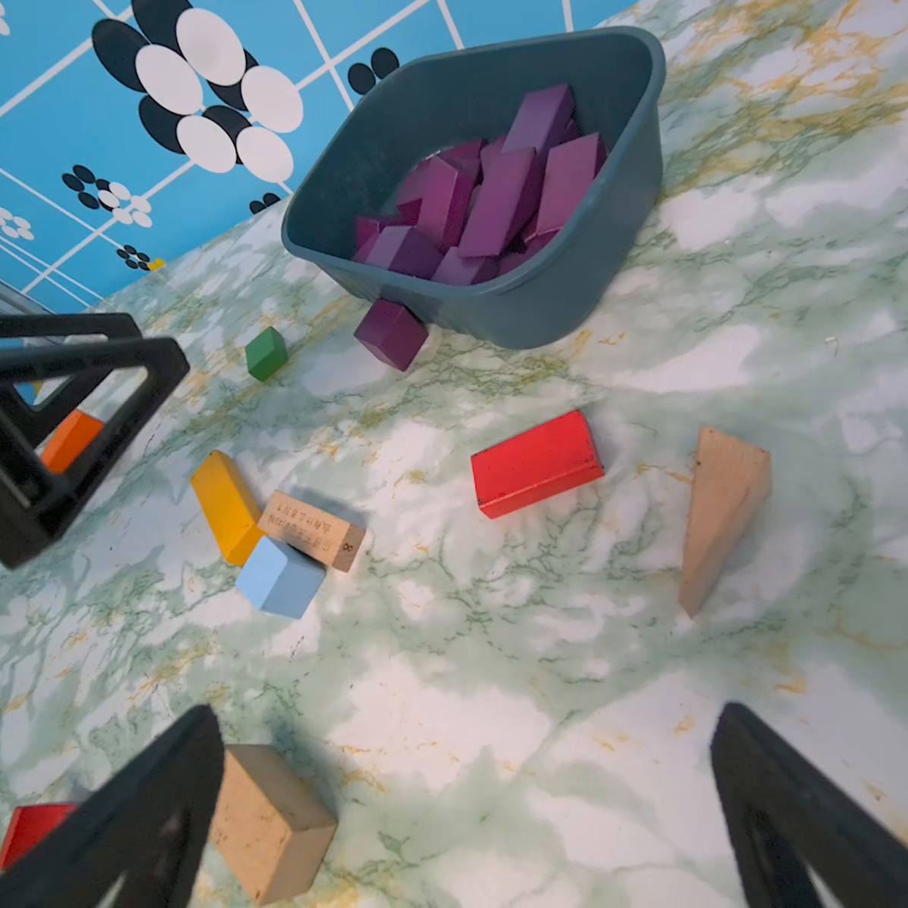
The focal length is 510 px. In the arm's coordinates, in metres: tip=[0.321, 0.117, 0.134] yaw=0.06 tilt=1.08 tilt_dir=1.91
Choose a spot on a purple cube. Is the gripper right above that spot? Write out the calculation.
Purple cube: at (391, 332)
Spot straight below the gripper: (609, 758)
Error right in the picture ≈ -0.093 m
Error up in the picture ≈ 0.211 m
Picture right, in the arm's axes = (cos(yaw), sin(yaw)) = (cos(0.06), sin(0.06)) = (0.998, 0.060)
Picture up, in the arm's axes = (-sin(yaw), cos(yaw)) = (-0.060, 0.998)
Move = error right · picture right + error up · picture up = -0.093 · (0.998, 0.060) + 0.211 · (-0.060, 0.998) = (-0.105, 0.205) m
New position = tip + move = (0.321, 0.117) + (-0.105, 0.205) = (0.216, 0.322) m
Length of the move = √((-0.105)² + 0.205²) = 0.230 m
Lined up (within 0.02 m)? 0.230 ≥ 0.02, so no
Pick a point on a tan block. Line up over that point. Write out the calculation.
Tan block: at (275, 827)
Spot straight below the gripper: (609, 758)
Error right in the picture ≈ -0.134 m
Error up in the picture ≈ -0.024 m
Picture right, in the arm's axes = (cos(yaw), sin(yaw)) = (cos(0.06), sin(0.06)) = (0.998, 0.060)
Picture up, in the arm's axes = (-sin(yaw), cos(yaw)) = (-0.060, 0.998)
Move = error right · picture right + error up · picture up = -0.134 · (0.998, 0.060) + (-0.024) · (-0.060, 0.998) = (-0.132, -0.032) m
New position = tip + move = (0.321, 0.117) + (-0.132, -0.032) = (0.189, 0.085) m
Length of the move = √((-0.132)² + (-0.032)²) = 0.136 m
Lined up already (within 0.02 m)? 0.136 ≥ 0.02, so no
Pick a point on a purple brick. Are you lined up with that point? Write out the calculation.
Purple brick: at (508, 203)
Spot straight below the gripper: (609, 758)
Error right in the picture ≈ -0.003 m
Error up in the picture ≈ 0.237 m
Picture right, in the arm's axes = (cos(yaw), sin(yaw)) = (cos(0.06), sin(0.06)) = (0.998, 0.060)
Picture up, in the arm's axes = (-sin(yaw), cos(yaw)) = (-0.060, 0.998)
Move = error right · picture right + error up · picture up = -0.003 · (0.998, 0.060) + 0.237 · (-0.060, 0.998) = (-0.017, 0.236) m
New position = tip + move = (0.321, 0.117) + (-0.017, 0.236) = (0.304, 0.353) m
Length of the move = √((-0.017)² + 0.236²) = 0.237 m
Lined up (within 0.02 m)? 0.237 ≥ 0.02, so no
